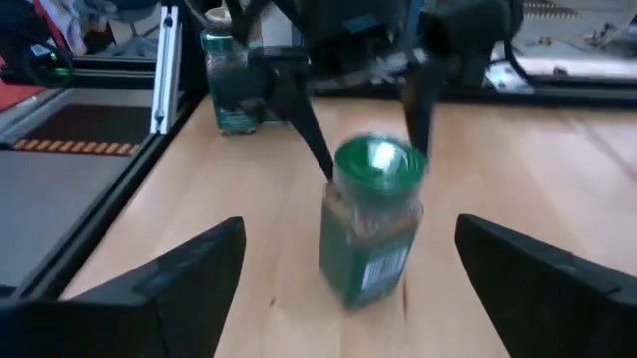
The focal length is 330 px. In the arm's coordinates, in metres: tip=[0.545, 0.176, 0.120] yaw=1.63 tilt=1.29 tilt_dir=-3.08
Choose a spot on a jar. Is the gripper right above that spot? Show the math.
Jar: pixel (373, 219)
Spot straight below the gripper: below the image
Error right in the image: about 0.018 m
Error up in the image: about 0.042 m
Image right, in the arm's axes = (cos(yaw), sin(yaw)) = (cos(1.63), sin(1.63)) = (-0.059, 0.998)
Image up, in the arm's axes = (-sin(yaw), cos(yaw)) = (-0.998, -0.059)
Move = error right * image right + error up * image up = 0.018 * (-0.059, 0.998) + 0.042 * (-0.998, -0.059) = (-0.043, 0.015) m
New position = tip + move = (0.545, 0.176) + (-0.043, 0.015) = (0.502, 0.191) m
Distance to move = sqrt((-0.043)^2 + 0.015^2) = 0.046 m
Lined up (within 0.02 m)? 0.046 >= 0.02, so no
